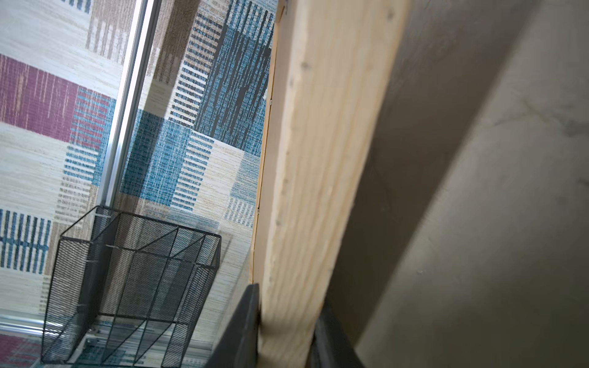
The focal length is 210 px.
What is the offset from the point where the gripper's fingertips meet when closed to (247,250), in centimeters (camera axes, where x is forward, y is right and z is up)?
(54.3, -11.3, -15.8)

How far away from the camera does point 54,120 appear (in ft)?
1.55

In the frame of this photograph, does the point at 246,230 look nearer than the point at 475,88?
No

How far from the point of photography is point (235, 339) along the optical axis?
0.208 feet

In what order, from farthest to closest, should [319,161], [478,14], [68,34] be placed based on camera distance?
[68,34]
[478,14]
[319,161]

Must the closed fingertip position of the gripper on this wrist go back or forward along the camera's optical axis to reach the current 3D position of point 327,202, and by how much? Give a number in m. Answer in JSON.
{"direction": "back", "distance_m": 0.040}

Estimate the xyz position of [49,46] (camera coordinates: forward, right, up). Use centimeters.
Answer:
(43.7, -50.0, 26.3)

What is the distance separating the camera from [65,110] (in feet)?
1.55

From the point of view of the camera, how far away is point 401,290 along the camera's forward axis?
0.13 m

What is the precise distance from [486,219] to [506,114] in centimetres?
5.2

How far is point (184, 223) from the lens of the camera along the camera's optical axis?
59.5 centimetres

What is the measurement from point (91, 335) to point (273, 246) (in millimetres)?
847

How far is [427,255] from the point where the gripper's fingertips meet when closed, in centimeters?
8.9

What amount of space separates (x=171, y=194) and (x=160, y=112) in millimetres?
203

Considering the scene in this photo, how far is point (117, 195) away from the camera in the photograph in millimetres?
502

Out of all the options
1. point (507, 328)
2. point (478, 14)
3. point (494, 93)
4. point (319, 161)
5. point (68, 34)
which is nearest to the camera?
point (319, 161)

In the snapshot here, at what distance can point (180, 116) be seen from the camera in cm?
52.4

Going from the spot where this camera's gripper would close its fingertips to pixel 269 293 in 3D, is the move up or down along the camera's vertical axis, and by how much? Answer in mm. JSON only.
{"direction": "up", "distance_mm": 17}

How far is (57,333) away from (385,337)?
0.81 metres

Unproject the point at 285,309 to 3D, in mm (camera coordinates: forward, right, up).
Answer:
(67, 1, -40)

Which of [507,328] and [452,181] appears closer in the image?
[507,328]

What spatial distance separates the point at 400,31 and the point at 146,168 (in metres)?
0.63

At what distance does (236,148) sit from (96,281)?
18.20 inches

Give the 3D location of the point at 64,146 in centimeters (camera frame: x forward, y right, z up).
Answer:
(48.9, -52.1, 7.0)

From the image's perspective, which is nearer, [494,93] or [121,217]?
[494,93]

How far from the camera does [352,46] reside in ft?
0.14

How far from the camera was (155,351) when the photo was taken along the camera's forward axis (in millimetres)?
648
